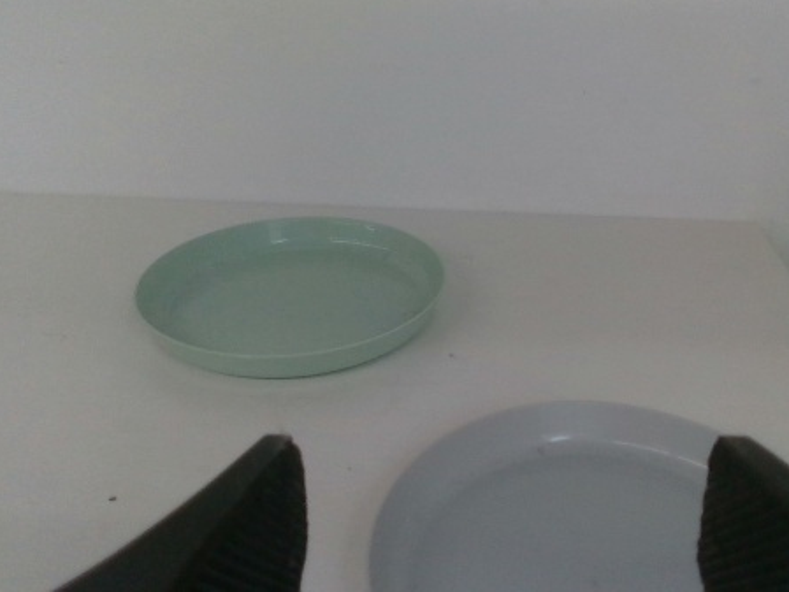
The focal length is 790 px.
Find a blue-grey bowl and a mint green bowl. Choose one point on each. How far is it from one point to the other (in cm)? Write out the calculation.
Blue-grey bowl: pixel (564, 498), depth ≈ 35.1 cm
Mint green bowl: pixel (294, 294), depth ≈ 51.4 cm
Offset in the image plane ≈ 17.7 cm
Depth offset = 51.4 − 35.1 = 16.3 cm
Distance = √(offset in the image plane² + depth offset²) = √(17.7² + 16.3²) = 24.1 cm
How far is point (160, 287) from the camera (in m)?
0.50
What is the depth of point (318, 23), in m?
0.58
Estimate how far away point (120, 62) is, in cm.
59.6
